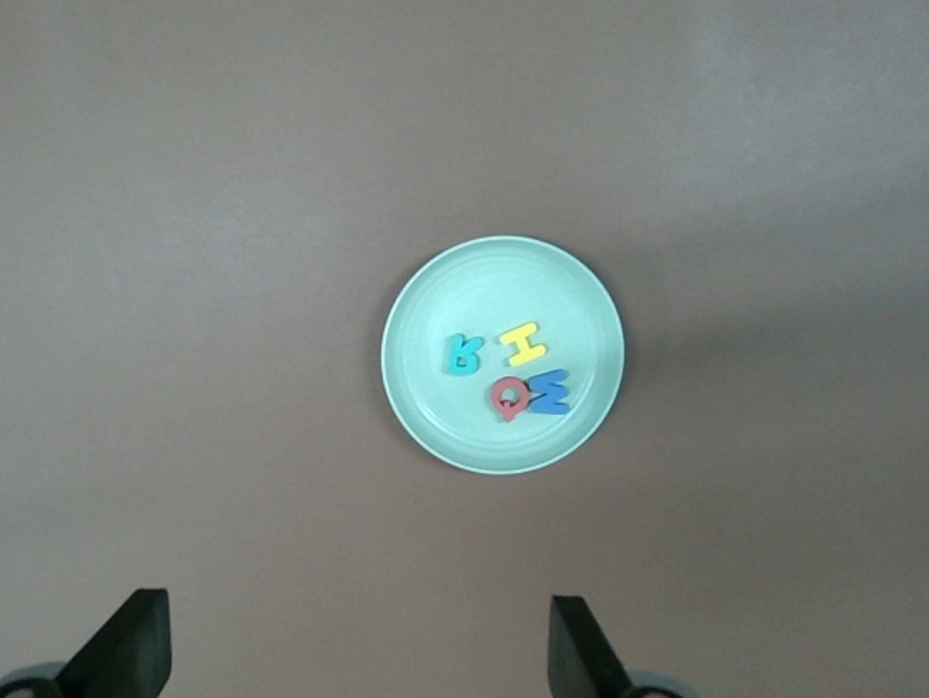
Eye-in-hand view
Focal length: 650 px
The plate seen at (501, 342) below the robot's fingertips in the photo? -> No.
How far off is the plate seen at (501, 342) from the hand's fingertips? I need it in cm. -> Around 40.9 cm to the plate seen at (501, 342).
